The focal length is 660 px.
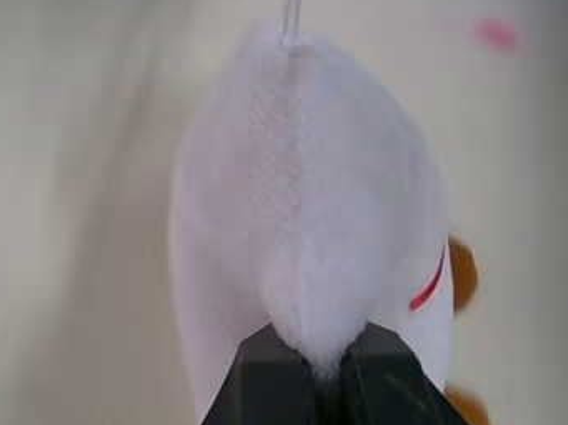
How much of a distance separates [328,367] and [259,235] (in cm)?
2.0

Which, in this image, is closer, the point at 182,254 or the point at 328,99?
the point at 328,99

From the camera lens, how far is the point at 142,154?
152 millimetres

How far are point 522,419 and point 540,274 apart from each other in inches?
1.32

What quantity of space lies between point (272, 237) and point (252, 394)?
0.021 metres

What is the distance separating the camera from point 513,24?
0.567ft

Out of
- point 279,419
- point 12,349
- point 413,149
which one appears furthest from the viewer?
point 12,349

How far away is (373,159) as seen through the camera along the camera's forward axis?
3.84 inches

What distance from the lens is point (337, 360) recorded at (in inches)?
3.00

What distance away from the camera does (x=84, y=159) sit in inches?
5.94

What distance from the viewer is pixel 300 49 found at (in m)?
0.101

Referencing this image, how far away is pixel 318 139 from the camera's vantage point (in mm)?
91

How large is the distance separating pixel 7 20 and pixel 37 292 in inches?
2.68

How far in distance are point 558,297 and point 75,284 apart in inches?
4.33

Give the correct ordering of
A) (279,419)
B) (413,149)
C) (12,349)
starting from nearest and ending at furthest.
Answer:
(279,419) → (413,149) → (12,349)

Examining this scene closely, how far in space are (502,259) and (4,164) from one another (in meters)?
0.117

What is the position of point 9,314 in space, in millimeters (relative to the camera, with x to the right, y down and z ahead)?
(-60, 22, 139)

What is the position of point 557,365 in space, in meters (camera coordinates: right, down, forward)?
(0.061, 0.035, 0.148)

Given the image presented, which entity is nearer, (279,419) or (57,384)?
(279,419)

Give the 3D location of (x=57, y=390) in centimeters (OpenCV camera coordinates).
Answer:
(-4.8, 3.8, 13.4)

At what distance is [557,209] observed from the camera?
6.28 inches

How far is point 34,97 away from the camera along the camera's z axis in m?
0.155
